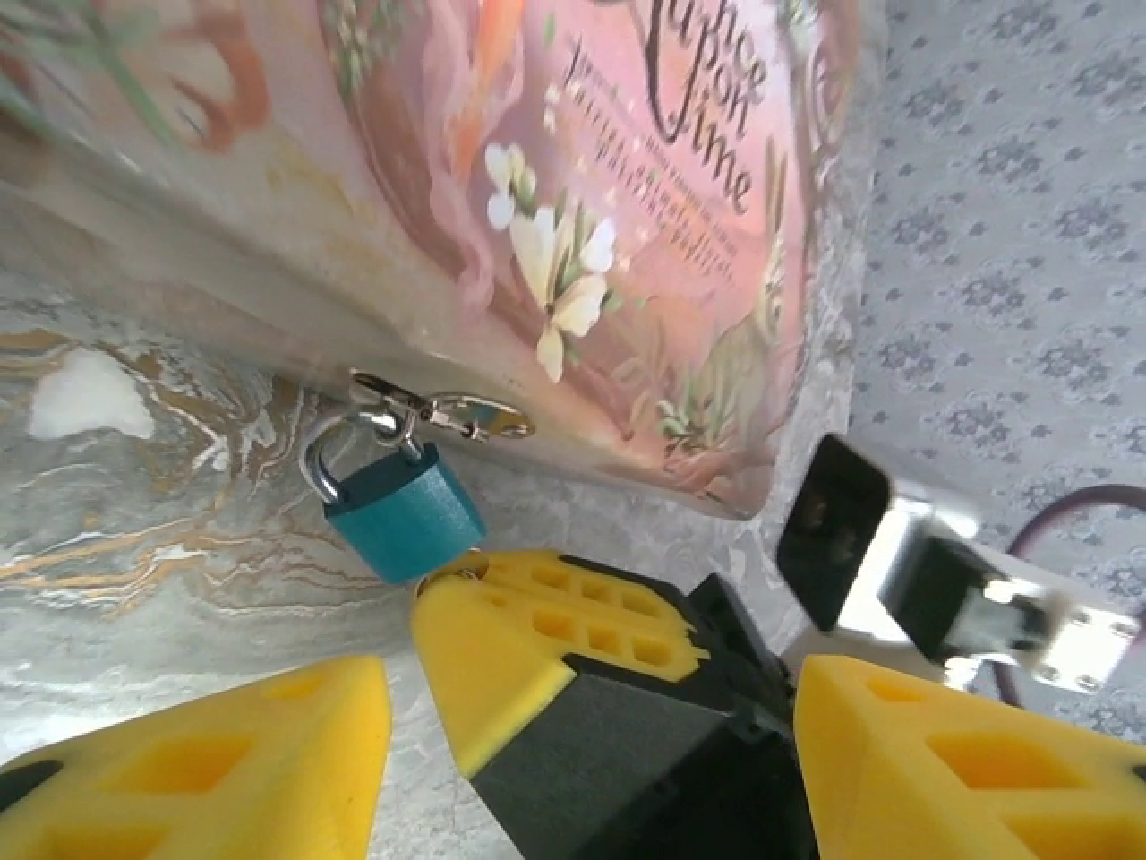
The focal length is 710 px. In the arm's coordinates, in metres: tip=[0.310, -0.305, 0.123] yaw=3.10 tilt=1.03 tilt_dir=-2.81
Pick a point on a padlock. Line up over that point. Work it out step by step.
Padlock: pixel (407, 511)
Going straight down, the gripper lands at: (175, 556)
Offset right in the image ≈ 0.017 m
Offset up in the image ≈ 0.014 m
Image right, in the arm's axes = (cos(yaw), sin(yaw)) = (cos(3.10), sin(3.10)) = (-0.999, 0.042)
Image up, in the arm's axes = (-sin(yaw), cos(yaw)) = (-0.042, -0.999)
Move = offset right × image right + offset up × image up = 0.017 × (-0.999, 0.042) + 0.014 × (-0.042, -0.999) = (-0.018, -0.013) m
Goal = tip + move = (0.310, -0.305) + (-0.018, -0.013) = (0.292, -0.318) m
Distance to move = √((-0.018)² + (-0.013)²) = 0.022 m
Lined up already (within 0.02 m)? 0.022 ≥ 0.02, so no
